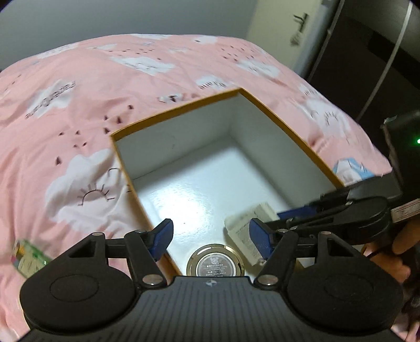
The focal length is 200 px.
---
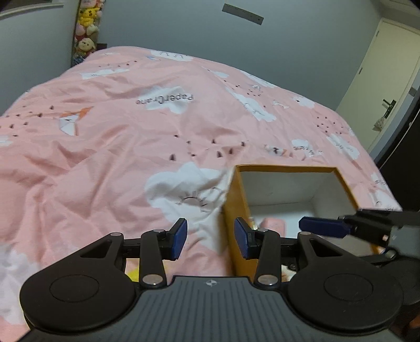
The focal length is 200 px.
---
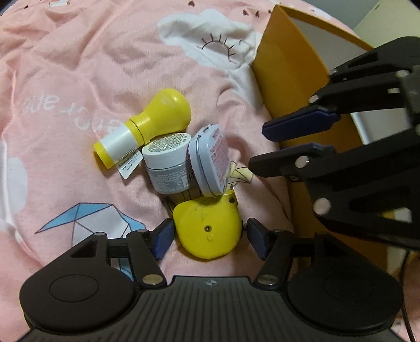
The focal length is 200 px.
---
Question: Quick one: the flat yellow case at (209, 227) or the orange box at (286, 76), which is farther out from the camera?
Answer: The orange box

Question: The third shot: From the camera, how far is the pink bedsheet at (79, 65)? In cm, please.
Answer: 14.8 cm

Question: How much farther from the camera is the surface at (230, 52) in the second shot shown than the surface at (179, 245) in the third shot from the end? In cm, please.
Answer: 144.8 cm

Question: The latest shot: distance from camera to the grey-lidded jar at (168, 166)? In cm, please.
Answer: 13.3 cm

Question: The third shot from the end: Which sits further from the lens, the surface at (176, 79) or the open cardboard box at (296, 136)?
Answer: The surface at (176, 79)

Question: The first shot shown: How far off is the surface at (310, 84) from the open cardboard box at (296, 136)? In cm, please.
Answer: 203.1 cm

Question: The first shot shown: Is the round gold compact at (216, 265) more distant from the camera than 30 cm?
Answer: No

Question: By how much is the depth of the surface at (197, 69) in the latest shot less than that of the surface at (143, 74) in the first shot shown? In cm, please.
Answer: 31.6 cm

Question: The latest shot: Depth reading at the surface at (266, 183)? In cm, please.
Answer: 18.5 cm

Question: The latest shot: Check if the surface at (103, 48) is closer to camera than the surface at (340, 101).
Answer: No

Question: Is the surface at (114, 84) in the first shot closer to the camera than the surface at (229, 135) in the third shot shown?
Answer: No

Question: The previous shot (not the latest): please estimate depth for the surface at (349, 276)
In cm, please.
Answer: 4.8 cm

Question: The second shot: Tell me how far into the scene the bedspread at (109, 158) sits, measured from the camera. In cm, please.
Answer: 30.5 cm

